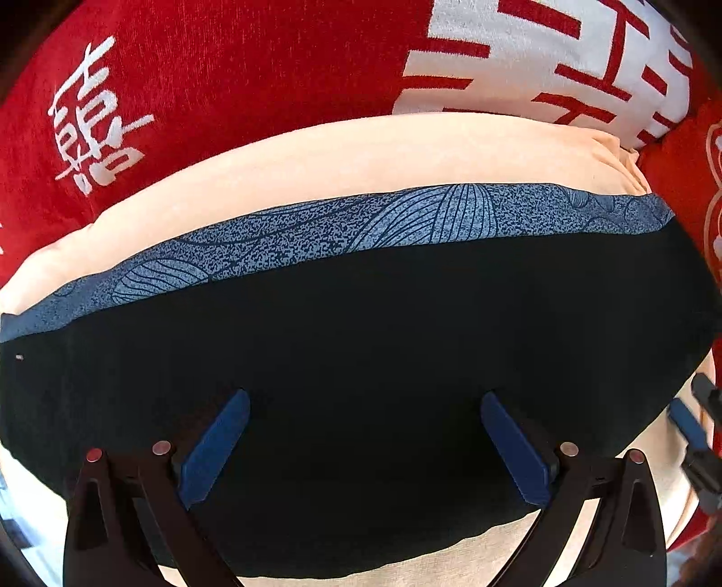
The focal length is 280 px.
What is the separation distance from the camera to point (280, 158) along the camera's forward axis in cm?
13.1

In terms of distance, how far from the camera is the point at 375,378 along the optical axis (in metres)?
0.113

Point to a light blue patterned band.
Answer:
(342,230)

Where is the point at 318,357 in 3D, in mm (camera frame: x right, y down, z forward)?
(-19, 21, 114)

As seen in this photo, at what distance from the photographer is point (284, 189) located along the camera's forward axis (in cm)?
13.1

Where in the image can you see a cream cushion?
[361, 153]

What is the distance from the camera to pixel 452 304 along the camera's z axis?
0.117 meters

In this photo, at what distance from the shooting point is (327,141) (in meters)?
0.132

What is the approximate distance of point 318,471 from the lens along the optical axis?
0.103 meters

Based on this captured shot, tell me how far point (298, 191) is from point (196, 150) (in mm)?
83

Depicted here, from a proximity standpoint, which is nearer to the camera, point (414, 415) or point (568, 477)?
point (568, 477)

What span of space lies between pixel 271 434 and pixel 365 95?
0.185m

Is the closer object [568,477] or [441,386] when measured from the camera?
[568,477]

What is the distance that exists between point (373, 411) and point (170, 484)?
0.083 meters

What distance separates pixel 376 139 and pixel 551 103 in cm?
14.3

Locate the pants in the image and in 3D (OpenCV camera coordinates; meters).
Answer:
(361,342), at (-0.001, 0.015, 0.114)

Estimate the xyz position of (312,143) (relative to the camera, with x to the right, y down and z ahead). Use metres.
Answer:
(-0.028, -0.089, 0.132)

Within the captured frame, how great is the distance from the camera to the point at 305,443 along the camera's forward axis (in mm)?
107

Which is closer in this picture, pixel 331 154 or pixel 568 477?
pixel 568 477

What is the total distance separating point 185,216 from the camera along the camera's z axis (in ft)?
0.421
